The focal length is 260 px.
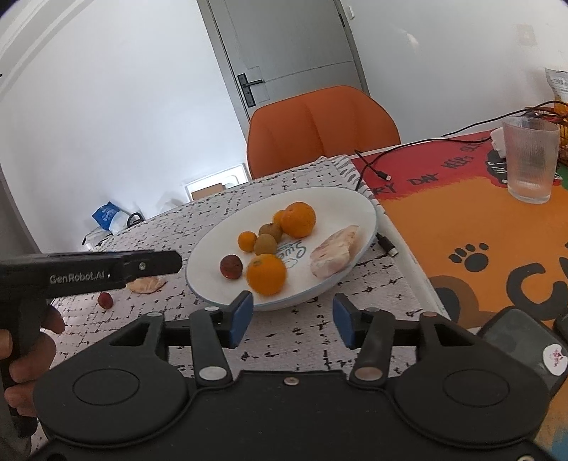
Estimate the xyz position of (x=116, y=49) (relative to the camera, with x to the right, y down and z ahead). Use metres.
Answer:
(-1.264, -1.338, 1.239)

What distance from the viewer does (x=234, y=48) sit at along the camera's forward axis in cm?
137.4

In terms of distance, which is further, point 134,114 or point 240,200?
point 134,114

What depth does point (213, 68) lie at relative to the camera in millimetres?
1439

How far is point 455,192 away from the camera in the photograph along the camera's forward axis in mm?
314

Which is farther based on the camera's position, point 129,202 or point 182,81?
point 129,202

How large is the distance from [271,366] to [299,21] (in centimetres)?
185.9

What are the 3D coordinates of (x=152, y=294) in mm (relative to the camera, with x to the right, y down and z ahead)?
(-185, 80, 312)

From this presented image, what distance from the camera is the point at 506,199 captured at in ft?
0.85

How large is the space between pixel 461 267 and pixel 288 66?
5.536ft

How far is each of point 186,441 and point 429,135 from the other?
1.26 metres

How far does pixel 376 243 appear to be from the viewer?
0.26 metres

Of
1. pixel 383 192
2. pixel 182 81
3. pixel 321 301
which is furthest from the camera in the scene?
pixel 182 81

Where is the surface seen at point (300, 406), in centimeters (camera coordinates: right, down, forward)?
(0.2, 3.6, 4.7)

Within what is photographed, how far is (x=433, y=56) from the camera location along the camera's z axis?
2.320 ft

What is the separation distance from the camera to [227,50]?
1378 mm

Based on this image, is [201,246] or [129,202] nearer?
[201,246]

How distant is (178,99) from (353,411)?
1917 mm

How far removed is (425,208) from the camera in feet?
1.00

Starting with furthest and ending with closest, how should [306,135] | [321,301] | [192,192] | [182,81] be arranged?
[192,192] → [182,81] → [306,135] → [321,301]

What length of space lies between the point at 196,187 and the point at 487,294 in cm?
188.6

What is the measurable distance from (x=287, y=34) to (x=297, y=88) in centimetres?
39.3

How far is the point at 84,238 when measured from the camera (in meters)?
1.76
